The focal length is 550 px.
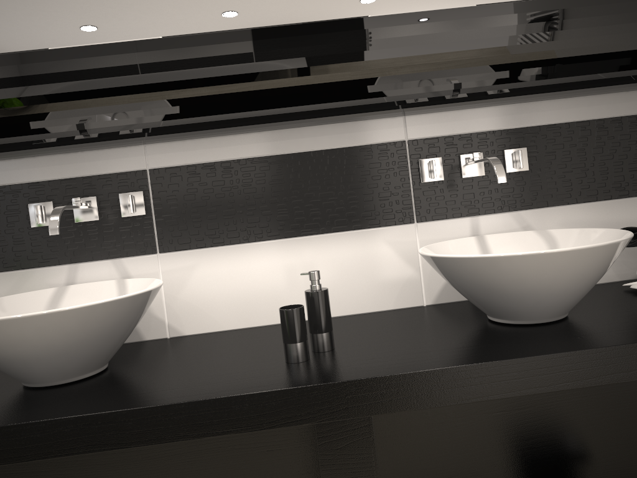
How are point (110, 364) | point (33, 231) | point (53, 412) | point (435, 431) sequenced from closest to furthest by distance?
1. point (53, 412)
2. point (110, 364)
3. point (435, 431)
4. point (33, 231)

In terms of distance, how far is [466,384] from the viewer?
119 centimetres

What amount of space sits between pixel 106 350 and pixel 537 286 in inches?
43.0

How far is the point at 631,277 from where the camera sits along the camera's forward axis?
1.88m

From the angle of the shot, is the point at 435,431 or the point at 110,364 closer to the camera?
the point at 110,364

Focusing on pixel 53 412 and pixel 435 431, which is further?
pixel 435 431

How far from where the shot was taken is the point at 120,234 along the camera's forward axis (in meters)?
1.80

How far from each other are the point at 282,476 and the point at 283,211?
2.68 feet

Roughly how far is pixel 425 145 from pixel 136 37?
95cm

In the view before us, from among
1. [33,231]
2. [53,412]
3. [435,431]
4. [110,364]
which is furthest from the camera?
[33,231]

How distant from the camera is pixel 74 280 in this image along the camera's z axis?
1.80 metres

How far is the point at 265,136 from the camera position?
1.81 metres

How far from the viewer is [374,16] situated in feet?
5.13

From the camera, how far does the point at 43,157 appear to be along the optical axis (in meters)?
1.78

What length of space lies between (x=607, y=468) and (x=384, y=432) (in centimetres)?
71

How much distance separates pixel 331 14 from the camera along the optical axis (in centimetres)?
155

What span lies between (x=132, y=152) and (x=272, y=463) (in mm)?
1068

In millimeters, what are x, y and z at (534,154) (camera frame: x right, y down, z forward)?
(728, -225, 1856)

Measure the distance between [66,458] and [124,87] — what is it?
110 centimetres

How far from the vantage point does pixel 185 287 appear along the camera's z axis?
181 centimetres

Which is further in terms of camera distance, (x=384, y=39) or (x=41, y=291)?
(x=41, y=291)

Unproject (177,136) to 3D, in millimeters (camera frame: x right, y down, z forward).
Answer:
(-443, -265, 1733)

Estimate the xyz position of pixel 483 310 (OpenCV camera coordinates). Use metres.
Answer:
(0.46, 0.25, 1.52)
